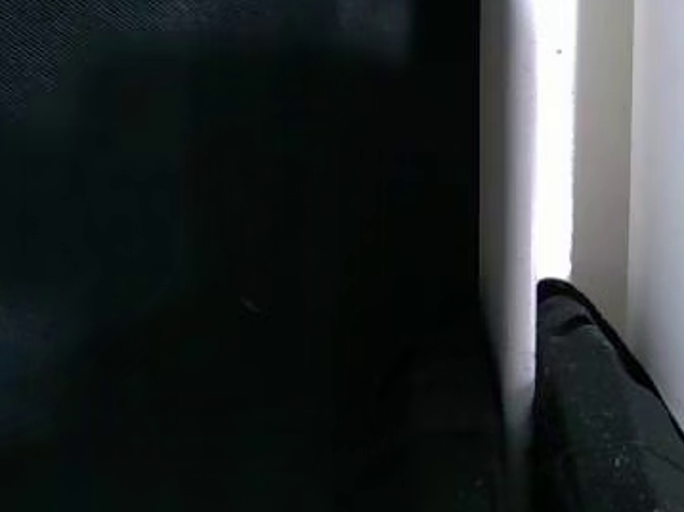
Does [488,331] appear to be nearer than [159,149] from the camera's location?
Yes

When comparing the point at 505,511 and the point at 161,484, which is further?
the point at 161,484

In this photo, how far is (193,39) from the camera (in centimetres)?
11.7

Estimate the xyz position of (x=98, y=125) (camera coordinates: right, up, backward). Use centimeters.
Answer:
(-3.6, 2.0, -11.9)

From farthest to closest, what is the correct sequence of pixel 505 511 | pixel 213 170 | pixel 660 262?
pixel 213 170, pixel 660 262, pixel 505 511

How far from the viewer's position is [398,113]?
0.370 ft

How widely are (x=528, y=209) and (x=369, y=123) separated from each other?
4.0cm

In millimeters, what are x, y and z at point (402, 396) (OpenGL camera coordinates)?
(6, -13, -73)

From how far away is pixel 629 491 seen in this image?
0.201 feet

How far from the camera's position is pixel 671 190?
0.08 metres

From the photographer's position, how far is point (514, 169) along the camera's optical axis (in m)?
0.08

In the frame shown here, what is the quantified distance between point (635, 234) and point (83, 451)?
3.44 inches

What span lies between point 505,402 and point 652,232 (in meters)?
0.03

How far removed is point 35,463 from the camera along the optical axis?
12.3 cm

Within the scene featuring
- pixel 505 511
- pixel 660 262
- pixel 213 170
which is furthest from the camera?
pixel 213 170

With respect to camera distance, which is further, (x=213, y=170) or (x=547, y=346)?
(x=213, y=170)

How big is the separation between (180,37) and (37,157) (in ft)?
0.09

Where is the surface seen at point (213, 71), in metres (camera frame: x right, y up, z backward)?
(-0.019, 0.028, -0.118)

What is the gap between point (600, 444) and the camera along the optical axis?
0.213ft

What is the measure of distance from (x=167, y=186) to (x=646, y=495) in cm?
8.3

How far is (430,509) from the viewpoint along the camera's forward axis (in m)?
0.06

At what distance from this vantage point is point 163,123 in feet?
0.39
